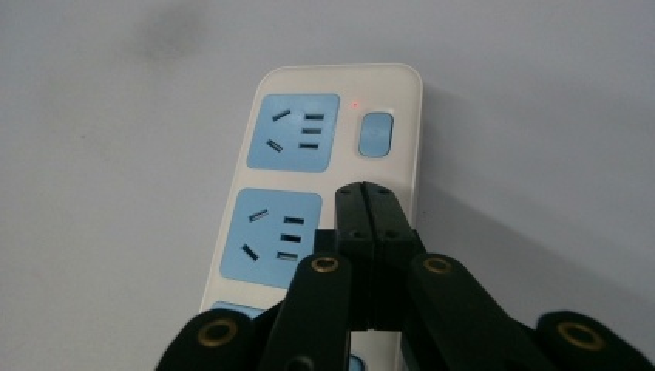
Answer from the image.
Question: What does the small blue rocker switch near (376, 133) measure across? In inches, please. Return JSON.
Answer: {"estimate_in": 0.4}

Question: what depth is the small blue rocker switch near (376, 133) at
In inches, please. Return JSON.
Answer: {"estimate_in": 4.9}

